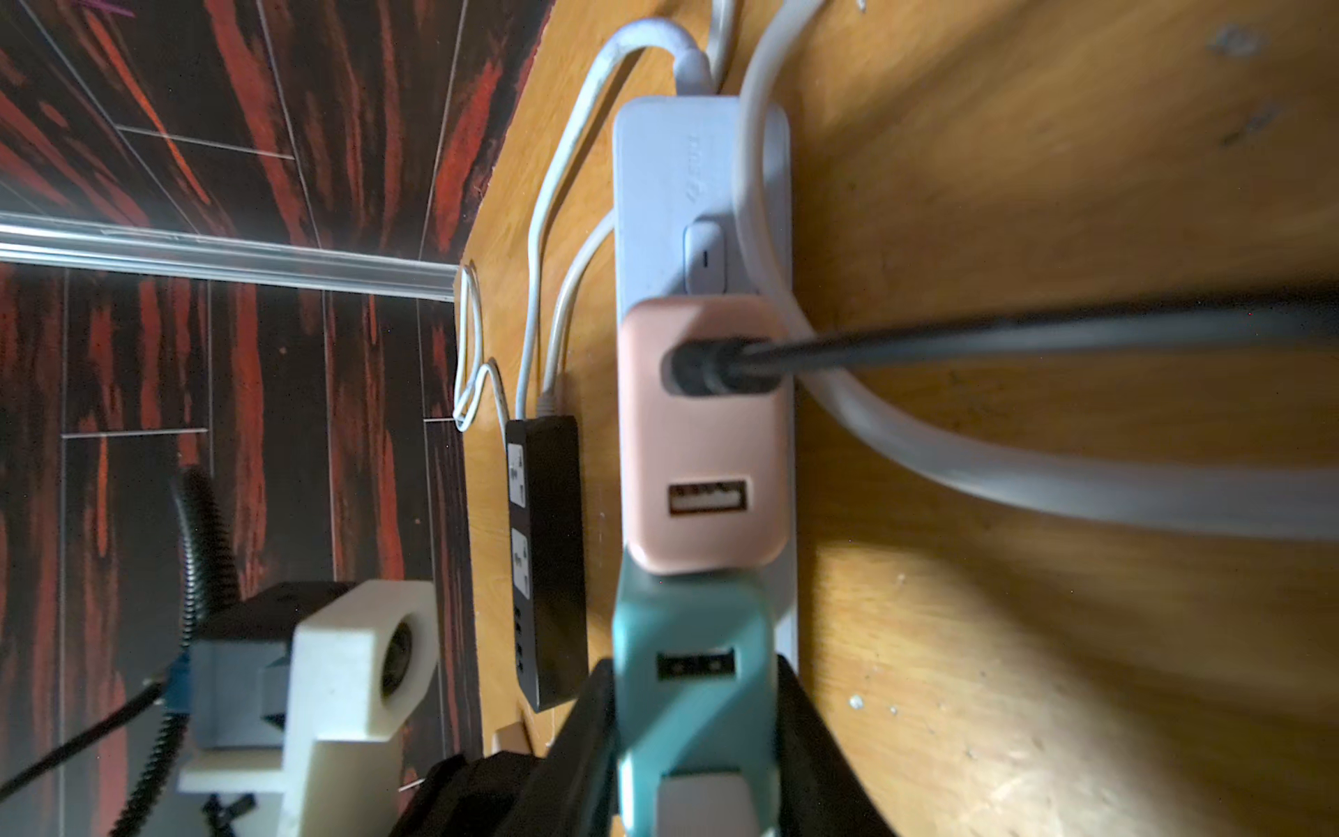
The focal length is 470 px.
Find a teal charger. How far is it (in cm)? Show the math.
Position in the image: (681, 739)
Edges: (615, 694), (776, 689)
Size in pixels = √((776 - 615)² + (694 - 689)²) = 161 px
Actual size ≈ 2.5 cm
Distance = focal length × actual size / size in pixels = 470 × 2.5 / 161 = 7.3 cm
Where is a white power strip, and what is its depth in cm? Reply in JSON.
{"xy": [676, 245], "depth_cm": 10.7}
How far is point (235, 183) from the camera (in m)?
0.46
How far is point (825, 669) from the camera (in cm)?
12.8
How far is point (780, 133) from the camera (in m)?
0.11
